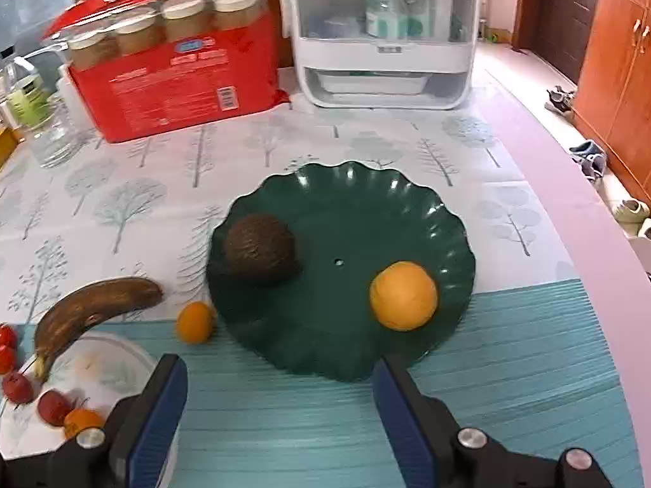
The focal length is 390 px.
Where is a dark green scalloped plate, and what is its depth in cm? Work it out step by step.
Location: (412, 211)
Edges: (208, 249), (472, 291)
Size in the image = sqrt((472 - 208)^2 + (291 - 249)^2) = 267 px
True size ≈ 23.6 cm
Distance = focal length * true size / size in the image = 390 * 23.6 / 267 = 34.5 cm
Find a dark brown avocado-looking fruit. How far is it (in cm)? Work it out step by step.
Location: (260, 248)
Edges: (223, 253), (295, 245)
Size in the image = sqrt((295 - 223)^2 + (253 - 245)^2) = 72 px
True size ≈ 6.0 cm
Distance = focal length * true size / size in the image = 390 * 6.0 / 72 = 32.5 cm
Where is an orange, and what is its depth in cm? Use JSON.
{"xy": [404, 295], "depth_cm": 27.6}
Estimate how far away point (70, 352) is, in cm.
33.2
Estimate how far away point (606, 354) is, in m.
0.256
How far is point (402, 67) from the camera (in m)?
0.444
